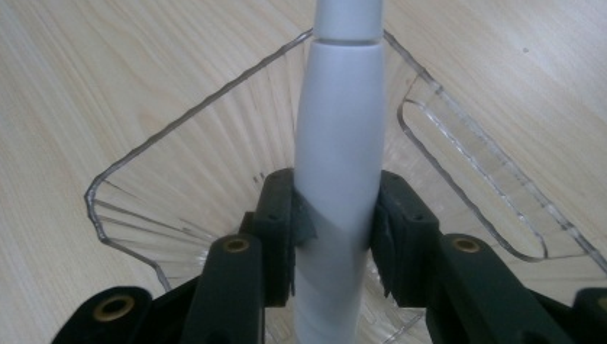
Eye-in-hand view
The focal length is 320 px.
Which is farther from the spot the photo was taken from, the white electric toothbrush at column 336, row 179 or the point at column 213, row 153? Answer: point at column 213, row 153
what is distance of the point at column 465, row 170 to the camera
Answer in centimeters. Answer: 19.2
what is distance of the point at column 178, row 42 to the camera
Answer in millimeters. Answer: 223
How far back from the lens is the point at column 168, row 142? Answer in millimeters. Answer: 201
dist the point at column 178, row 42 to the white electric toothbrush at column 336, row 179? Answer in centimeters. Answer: 19.6
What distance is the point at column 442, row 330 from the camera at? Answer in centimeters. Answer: 6.7
